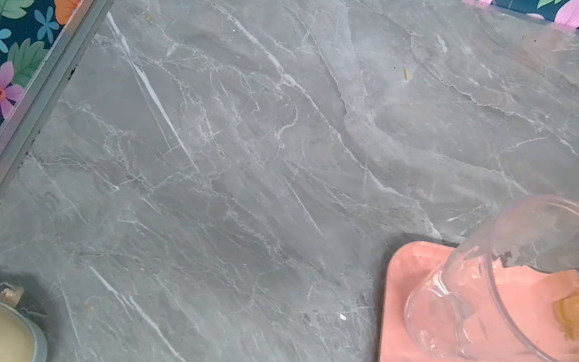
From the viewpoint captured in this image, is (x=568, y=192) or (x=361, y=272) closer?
(x=361, y=272)

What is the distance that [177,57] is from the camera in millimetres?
389

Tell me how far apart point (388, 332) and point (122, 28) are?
1.273 ft

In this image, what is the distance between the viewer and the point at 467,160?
0.359m

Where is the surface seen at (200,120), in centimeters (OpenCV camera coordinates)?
(-8.5, -5.2, 35.6)

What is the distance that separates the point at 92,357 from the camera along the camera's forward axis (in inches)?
10.11

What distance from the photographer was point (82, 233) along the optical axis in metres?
0.298

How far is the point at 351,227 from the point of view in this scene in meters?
0.317

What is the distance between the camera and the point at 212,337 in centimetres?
26.8

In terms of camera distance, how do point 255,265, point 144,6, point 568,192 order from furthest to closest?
point 144,6
point 568,192
point 255,265

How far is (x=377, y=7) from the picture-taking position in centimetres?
44.8

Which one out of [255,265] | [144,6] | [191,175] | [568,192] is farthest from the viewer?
[144,6]

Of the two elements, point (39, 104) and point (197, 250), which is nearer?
point (197, 250)

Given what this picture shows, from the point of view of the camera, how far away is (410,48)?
423mm

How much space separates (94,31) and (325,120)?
0.841ft

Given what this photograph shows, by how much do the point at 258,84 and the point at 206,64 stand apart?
0.058 m

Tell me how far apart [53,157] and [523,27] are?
1.799 ft

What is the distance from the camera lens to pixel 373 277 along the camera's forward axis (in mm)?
297

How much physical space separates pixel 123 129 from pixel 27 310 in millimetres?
160

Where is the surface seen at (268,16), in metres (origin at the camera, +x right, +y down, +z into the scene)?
(-0.022, -0.174, 0.428)

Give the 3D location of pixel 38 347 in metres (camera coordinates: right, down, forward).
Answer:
(-0.165, 0.104, 0.234)

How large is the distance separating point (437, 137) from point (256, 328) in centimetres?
25.4
